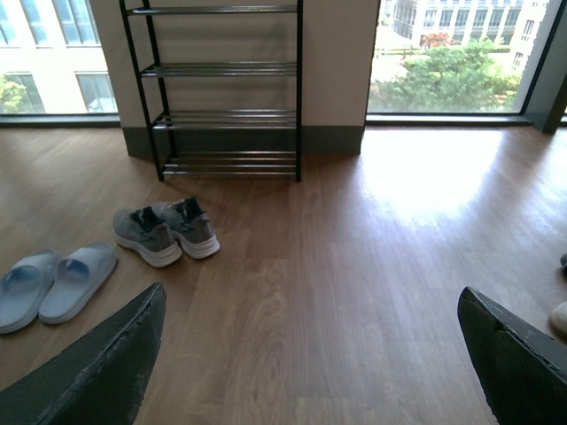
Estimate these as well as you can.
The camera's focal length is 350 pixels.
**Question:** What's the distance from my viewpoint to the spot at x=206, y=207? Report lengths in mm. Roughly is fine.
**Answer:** 1118

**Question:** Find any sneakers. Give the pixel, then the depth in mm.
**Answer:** x=166, y=232, 874 mm

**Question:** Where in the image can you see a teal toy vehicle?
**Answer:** teal toy vehicle not visible

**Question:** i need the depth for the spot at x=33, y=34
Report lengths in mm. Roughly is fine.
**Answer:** 1730

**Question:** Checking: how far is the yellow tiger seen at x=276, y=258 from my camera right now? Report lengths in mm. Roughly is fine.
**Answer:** no yellow tiger in view

